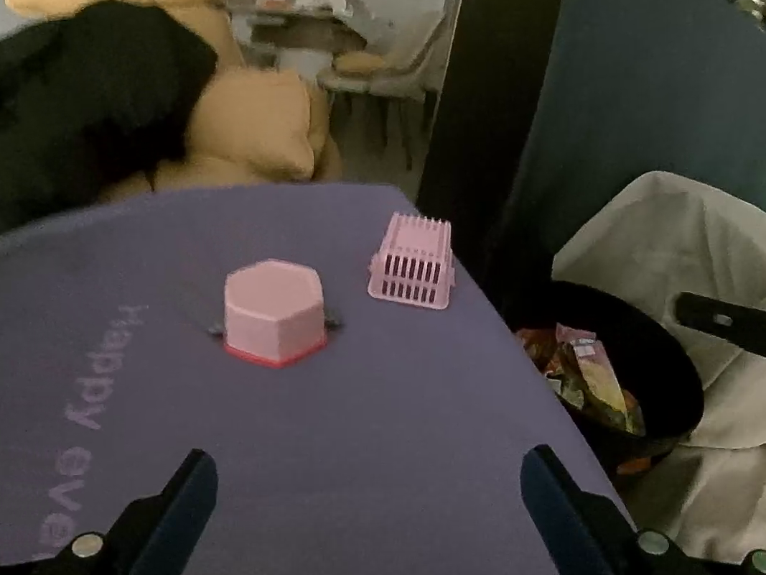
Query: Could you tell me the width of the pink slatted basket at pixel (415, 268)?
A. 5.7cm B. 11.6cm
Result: A
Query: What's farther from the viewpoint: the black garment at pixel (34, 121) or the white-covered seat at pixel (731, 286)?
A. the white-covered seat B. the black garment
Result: B
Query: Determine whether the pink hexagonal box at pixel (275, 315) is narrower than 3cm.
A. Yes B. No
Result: B
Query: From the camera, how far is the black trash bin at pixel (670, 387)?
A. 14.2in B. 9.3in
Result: A
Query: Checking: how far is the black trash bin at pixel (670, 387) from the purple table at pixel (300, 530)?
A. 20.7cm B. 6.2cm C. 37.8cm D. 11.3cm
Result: C
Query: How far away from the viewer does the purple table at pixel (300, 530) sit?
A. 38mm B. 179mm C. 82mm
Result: B
